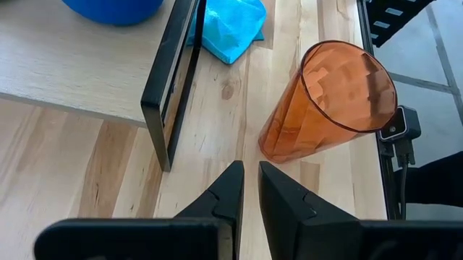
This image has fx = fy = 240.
<question>Along the approach direction, how far must the gripper still advance to reach the blue mug? Use a full sentence.</question>
<answer>In the pointing direction, the distance still to close between the jaws and the blue mug is 9cm.</answer>
<question>vertical offset, wrist-cam image, gripper line to the blue mug
Use a full sentence.</question>
<answer>Relative to where the jaws point in the wrist view, the blue mug is 8cm up.</answer>
<question>Suppose you drive the end effector forward by 10cm. Would you still come up short of the light-blue cloth near x=235, y=16?</question>
<answer>yes</answer>
<question>How much should the hand move up or down, in its own frame, to line up with the light-blue cloth near x=235, y=16? Use a full sentence.</question>
<answer>Looking through the wrist camera, the vertical separation between the gripper's forward line and the light-blue cloth near x=235, y=16 is 10cm up.</answer>
